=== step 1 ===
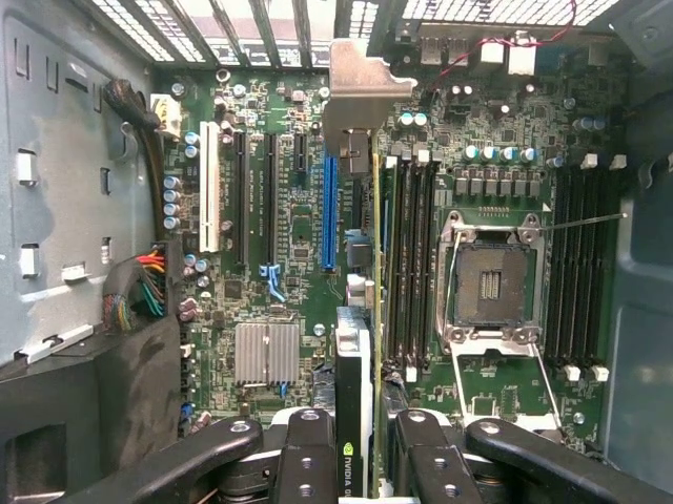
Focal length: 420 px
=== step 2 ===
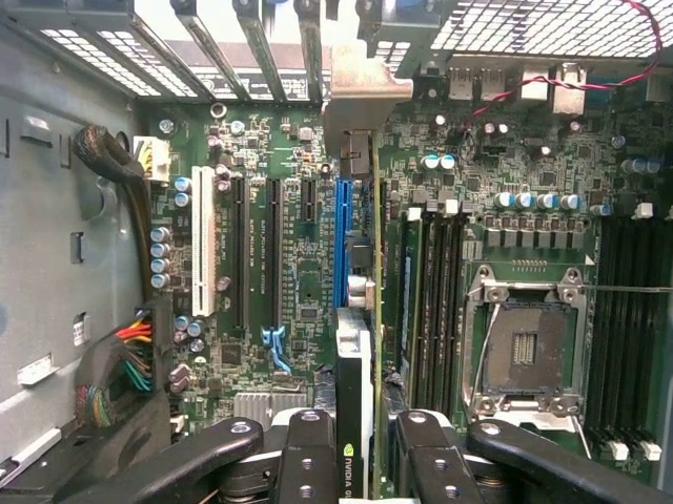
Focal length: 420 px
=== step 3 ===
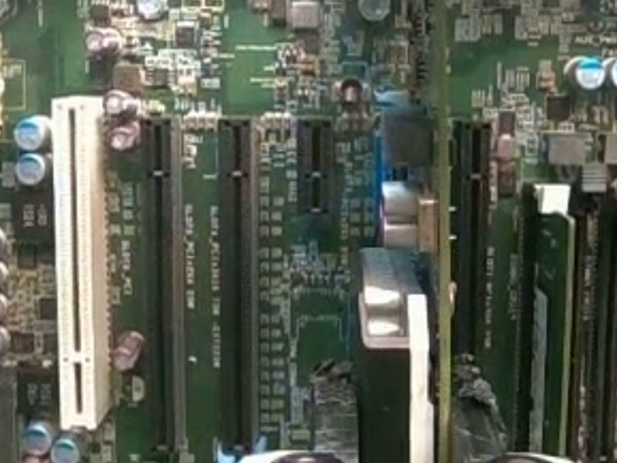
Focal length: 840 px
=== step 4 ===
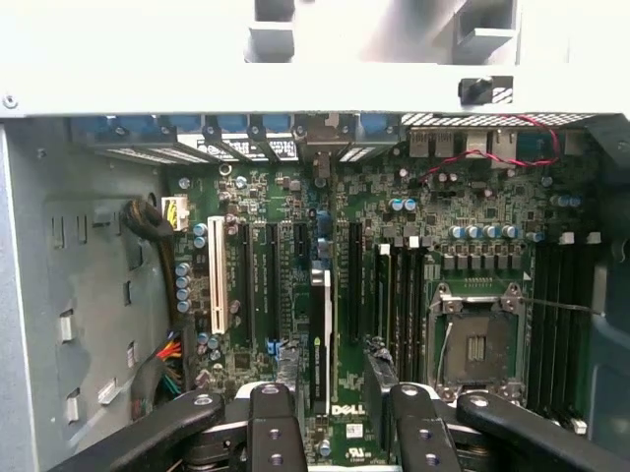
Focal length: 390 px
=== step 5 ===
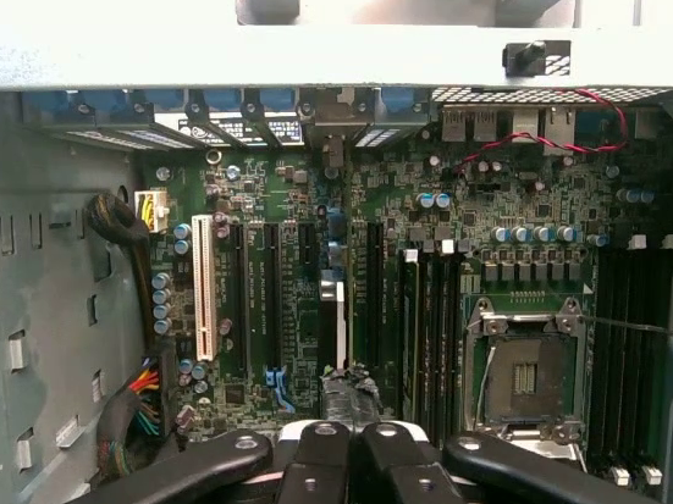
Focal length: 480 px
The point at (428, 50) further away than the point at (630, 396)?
nope
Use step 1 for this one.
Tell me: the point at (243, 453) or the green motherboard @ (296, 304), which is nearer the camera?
the point at (243, 453)
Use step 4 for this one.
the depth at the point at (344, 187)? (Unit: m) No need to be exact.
~0.29 meters
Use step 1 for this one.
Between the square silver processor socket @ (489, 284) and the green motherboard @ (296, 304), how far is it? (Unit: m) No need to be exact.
~0.14 meters
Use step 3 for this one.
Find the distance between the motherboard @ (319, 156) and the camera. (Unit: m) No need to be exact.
~0.22 meters
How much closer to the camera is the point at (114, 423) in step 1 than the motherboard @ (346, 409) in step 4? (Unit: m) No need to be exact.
0.11 meters
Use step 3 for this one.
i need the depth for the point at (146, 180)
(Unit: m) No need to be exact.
~0.22 meters
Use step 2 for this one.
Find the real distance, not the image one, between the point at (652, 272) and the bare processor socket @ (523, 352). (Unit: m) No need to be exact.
~0.09 meters
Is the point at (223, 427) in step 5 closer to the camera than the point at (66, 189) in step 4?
nope
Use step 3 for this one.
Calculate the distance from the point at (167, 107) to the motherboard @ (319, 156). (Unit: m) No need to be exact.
~0.04 meters
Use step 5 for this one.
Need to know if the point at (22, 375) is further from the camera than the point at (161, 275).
nope
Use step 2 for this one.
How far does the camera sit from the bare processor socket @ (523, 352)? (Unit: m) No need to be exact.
~0.26 meters
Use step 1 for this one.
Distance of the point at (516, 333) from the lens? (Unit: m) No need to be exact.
~0.30 meters
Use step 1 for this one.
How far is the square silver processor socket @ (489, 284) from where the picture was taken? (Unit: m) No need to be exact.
~0.29 meters
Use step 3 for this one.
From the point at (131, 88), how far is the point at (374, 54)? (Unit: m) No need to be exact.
~0.06 meters
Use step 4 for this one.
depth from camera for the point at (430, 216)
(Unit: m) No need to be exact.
~0.29 meters
